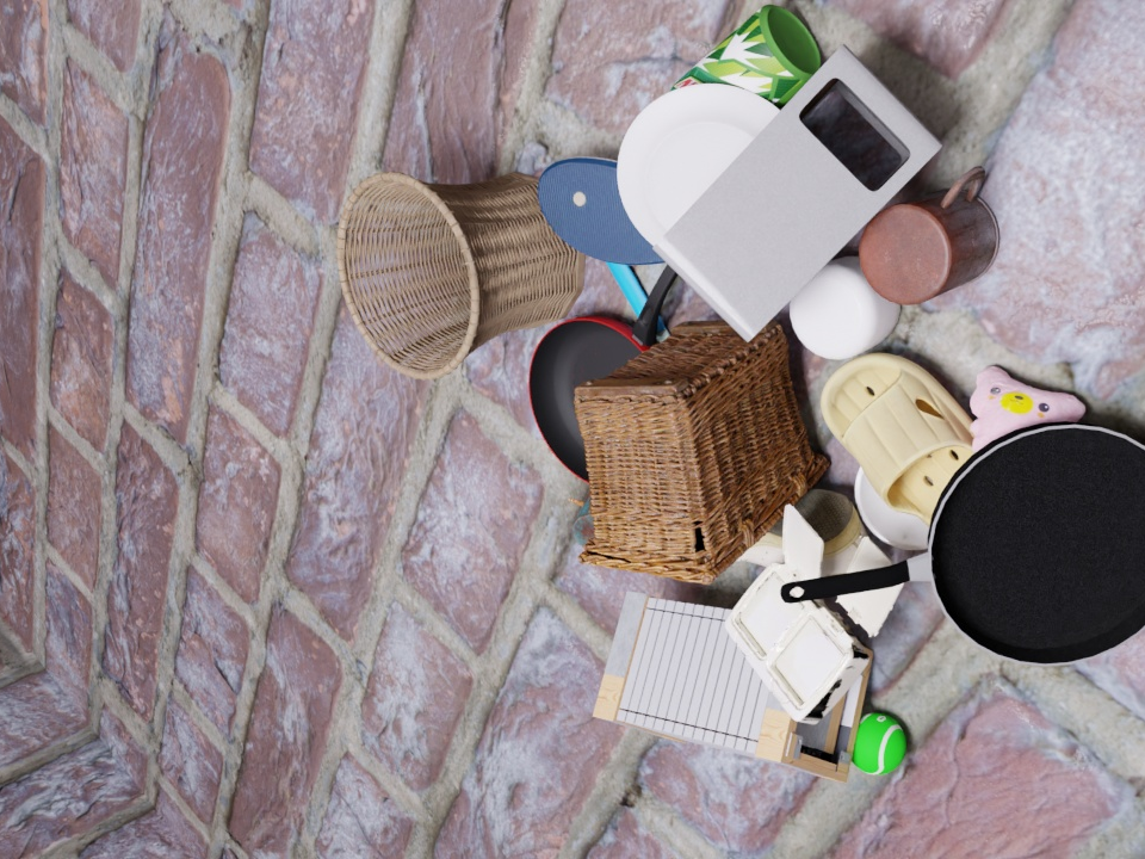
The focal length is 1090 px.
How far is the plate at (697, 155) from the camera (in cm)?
105.0
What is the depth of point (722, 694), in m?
1.129
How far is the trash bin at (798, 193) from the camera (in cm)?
96.1
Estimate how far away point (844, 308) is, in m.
1.025
